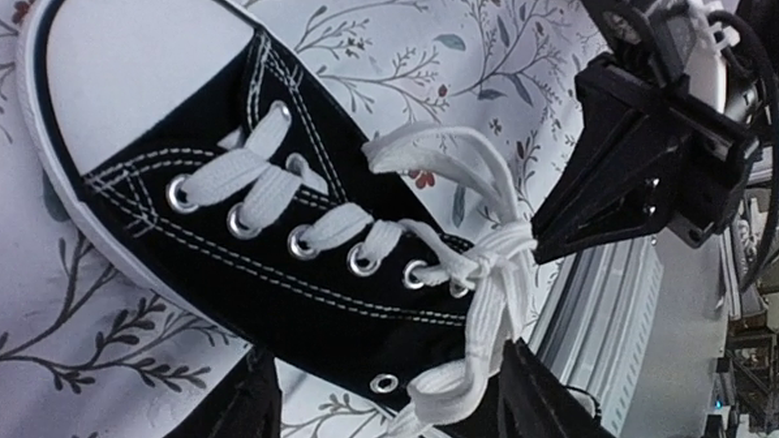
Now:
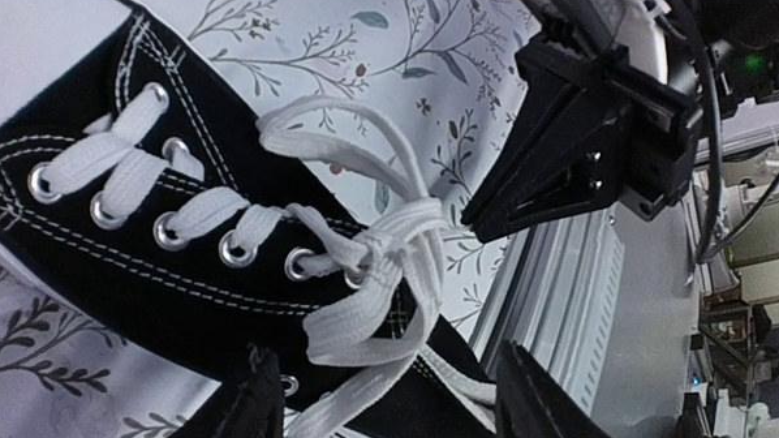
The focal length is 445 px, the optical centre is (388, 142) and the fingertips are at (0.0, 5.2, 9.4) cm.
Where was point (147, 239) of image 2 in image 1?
[280, 249]
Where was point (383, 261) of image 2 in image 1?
[489, 275]
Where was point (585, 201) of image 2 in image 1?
[637, 226]
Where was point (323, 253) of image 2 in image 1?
[436, 265]
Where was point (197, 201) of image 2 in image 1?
[331, 216]
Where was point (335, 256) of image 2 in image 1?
[449, 269]
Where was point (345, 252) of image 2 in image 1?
[458, 266]
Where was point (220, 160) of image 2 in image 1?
[334, 176]
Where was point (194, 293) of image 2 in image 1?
[319, 299]
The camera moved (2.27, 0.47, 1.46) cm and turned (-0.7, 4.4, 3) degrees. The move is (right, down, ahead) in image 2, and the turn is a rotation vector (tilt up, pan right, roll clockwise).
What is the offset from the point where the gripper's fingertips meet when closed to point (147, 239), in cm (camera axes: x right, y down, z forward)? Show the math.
In image 1: (280, 249)
Lens distortion: too large to triangulate
Estimated depth: about 9.6 cm
Right of the camera: about -5.9 cm
Down from the camera: about 2.3 cm
Offset = (right, down, depth) - fingertips = (-5.9, 2.3, 9.6) - (0.0, 5.2, 9.4) = (-5.9, -2.9, 0.2) cm
Between the fingers? no
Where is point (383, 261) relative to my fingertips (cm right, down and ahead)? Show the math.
In image 1: (489, 275)
Lens distortion: small
Corrected for the turn = (489, 275) rotated by (0.7, -4.4, -3) degrees = (460, 263)
Disparity in x = 460 - 383 = 77 px
Pixels from centre = 460 - 388 = 72 px
Depth = (focal length * move right - pixels from centre * move ahead) / disparity = (445 * 2.27 - 72 * 1.46) / 77 = (1010.15 - 105.12) / 77 = 905.03 / 77 = 11.8 cm
Right of the camera = (x - centre x) * depth / focal length = (383 - 388) * 11.8 / 445 = -0.1 cm
Down from the camera = (y - centre y) * depth / focal length = (261 - 142) * 11.8 / 445 = 3.2 cm
Offset = (right, down, depth) - fingertips = (-0.1, 3.2, 11.8) - (0.0, 5.2, 9.4) = (-0.1, -2.0, 2.4) cm
Between the fingers? no
